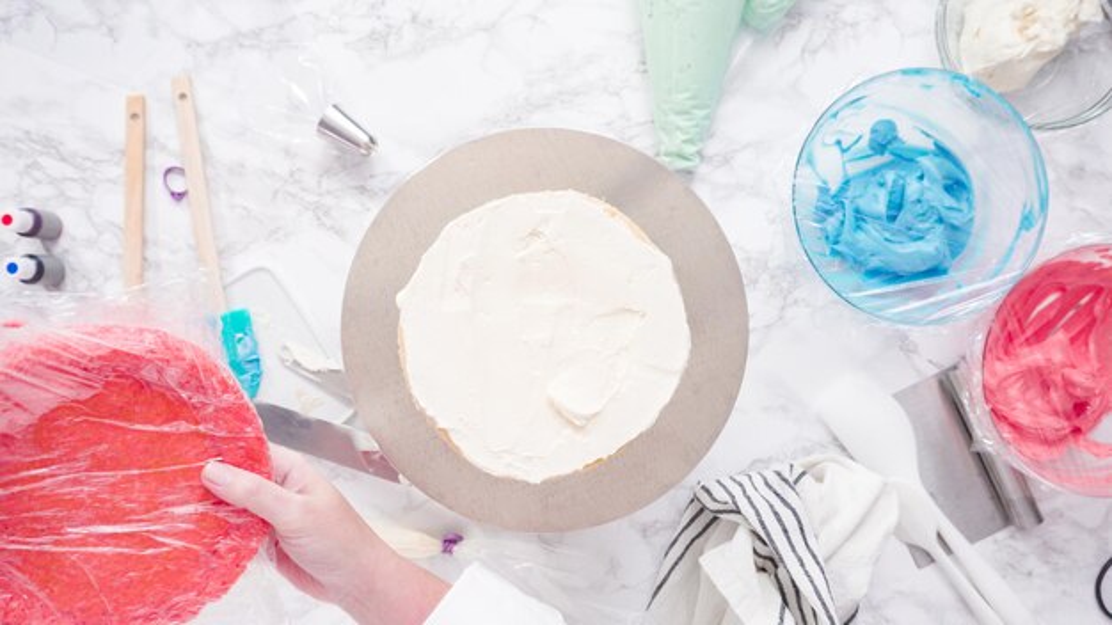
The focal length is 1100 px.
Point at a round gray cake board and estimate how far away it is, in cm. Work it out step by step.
Location: (667, 233)
Endpoints: (368, 229), (723, 425)
Apparent span = √((723 - 368)² + (425 - 229)²) = 406 px
True span ≈ 29.9 cm
Depth = focal length × true span / apparent span = 1100 × 29.9 / 406 = 81.0 cm
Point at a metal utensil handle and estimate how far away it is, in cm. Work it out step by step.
Location: (993, 464)
Endpoints: (945, 371), (1031, 526)
Apparent span = √((1031 - 945)² + (526 - 371)²) = 177 px
True span ≈ 14.4 cm
Depth = focal length × true span / apparent span = 1100 × 14.4 / 177 = 89.5 cm
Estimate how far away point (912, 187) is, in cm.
86.2
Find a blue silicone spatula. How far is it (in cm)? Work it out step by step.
Location: (208, 249)
Endpoints: (176, 79), (251, 395)
Apparent span = √((251 - 176)² + (395 - 79)²) = 325 px
True span ≈ 26.9 cm
Depth = focal length × true span / apparent span = 1100 × 26.9 / 325 = 91.0 cm
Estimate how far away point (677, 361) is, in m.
0.802
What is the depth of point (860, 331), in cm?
91.7
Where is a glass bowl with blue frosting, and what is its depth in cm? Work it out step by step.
Location: (921, 196)
Endpoints: (887, 320), (954, 73)
Apparent span = √((954 - 887)² + (320 - 73)²) = 256 px
True span ≈ 20.3 cm
Depth = focal length × true span / apparent span = 1100 × 20.3 / 256 = 87.2 cm
